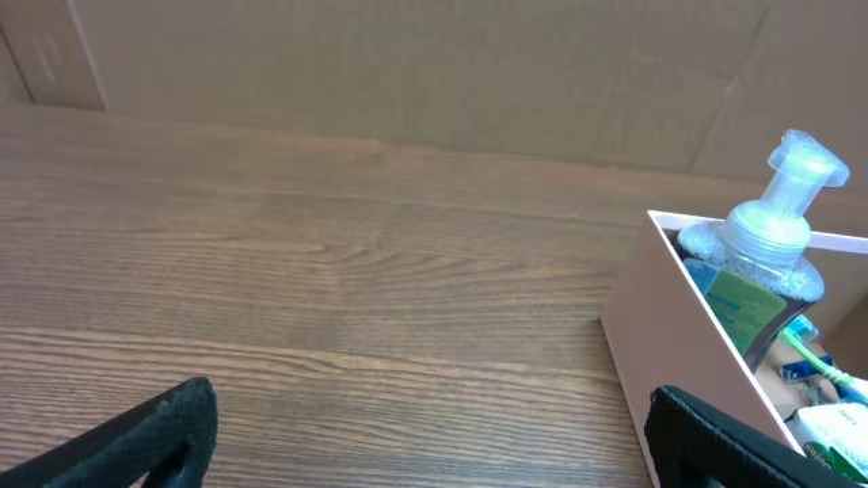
The TCP must translate sideways to align with the bottle seen at column 766, row 251, by 19 centimeters right.
Along where the gripper points, the separation between its tips and the bottle seen at column 766, row 251 is 15 centimeters.
